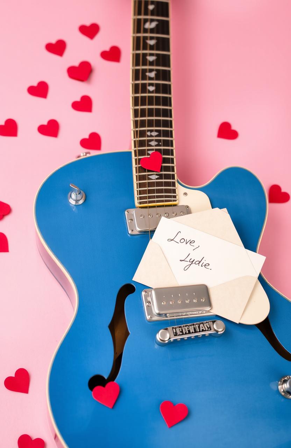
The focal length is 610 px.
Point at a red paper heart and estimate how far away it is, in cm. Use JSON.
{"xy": [173, 412], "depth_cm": 69.1}
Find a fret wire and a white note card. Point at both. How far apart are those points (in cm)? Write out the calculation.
Fret wire: at (163, 165), depth ≈ 83.4 cm
White note card: at (203, 256), depth ≈ 77.9 cm
Offset across the image ≈ 13.1 cm
Depth offset = 83.4 - 77.9 = 5.5 cm
Total distance = sqrt(offset across the image^2 + depth offset^2) = sqrt(13.1^2 + 5.5^2) = 14.2 cm
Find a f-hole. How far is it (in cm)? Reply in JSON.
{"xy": [116, 337], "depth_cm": 72.4}
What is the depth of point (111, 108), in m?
1.022
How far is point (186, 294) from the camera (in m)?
0.749
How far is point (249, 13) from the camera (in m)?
1.117
